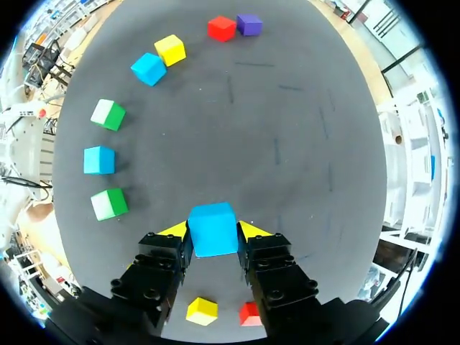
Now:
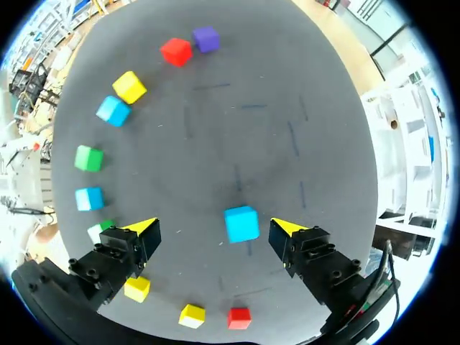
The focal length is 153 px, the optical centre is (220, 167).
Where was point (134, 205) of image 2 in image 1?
[155, 170]
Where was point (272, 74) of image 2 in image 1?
[305, 66]
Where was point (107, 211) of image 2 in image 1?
[119, 178]
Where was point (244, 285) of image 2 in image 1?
hidden
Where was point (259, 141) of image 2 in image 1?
[295, 121]
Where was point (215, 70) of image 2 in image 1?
[256, 52]
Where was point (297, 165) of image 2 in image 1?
[325, 149]
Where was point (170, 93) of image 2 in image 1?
[211, 63]
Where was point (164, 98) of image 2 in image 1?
[205, 66]
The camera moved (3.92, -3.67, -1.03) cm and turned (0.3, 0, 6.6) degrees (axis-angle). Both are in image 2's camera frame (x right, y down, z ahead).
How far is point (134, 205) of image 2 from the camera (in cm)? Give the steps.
Match in image 1: (155, 170)
Lens distortion: too large to triangulate
Depth ≈ 17.1 cm
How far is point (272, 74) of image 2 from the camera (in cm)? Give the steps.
Match in image 1: (305, 66)
Lens distortion: too large to triangulate
Depth ≈ 18.4 cm
